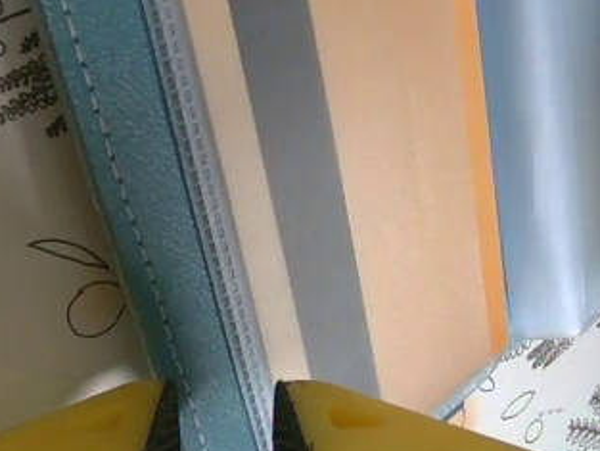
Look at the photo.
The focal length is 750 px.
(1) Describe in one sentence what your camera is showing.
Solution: A close-up shows a teal strip with pale stitching beside a flat peach surface with a grey stripe and an orange edge, all lying on a white surface with black plant drawings, with two yellow gripper fingers at the bottom.
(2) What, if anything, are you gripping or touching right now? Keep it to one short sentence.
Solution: The fingers are open on either side of the stitched teal strip, but I can't tell whether they are touching it.
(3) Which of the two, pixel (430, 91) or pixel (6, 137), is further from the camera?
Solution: pixel (430, 91)
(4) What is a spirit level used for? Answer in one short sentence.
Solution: It is used to check whether a surface is exactly horizontal or vertical.
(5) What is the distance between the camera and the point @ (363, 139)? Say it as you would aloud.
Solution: eleven centimetres
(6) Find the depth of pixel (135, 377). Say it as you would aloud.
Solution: eleven centimetres
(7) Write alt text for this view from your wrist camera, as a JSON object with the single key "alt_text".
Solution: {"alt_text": "Yellow gripper fingers with dark tips near a stitched teal strip and a striped peach item on a white surface printed with black plant drawings"}
